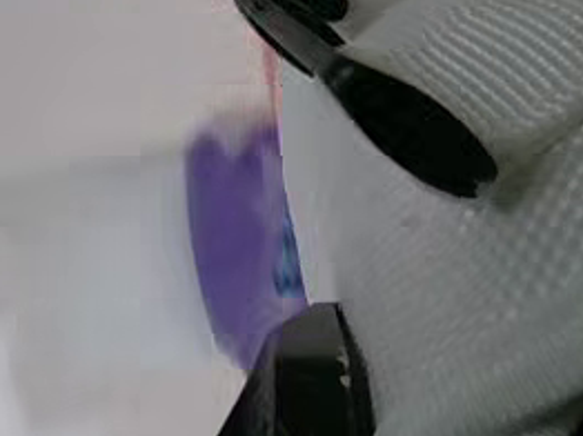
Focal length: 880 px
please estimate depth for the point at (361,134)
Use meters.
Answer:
0.077
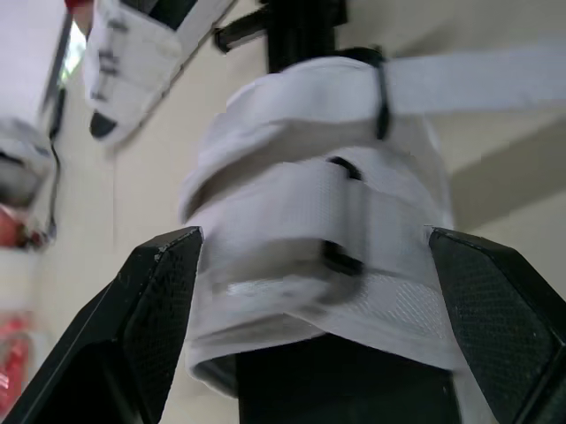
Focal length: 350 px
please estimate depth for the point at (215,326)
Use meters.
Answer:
0.099
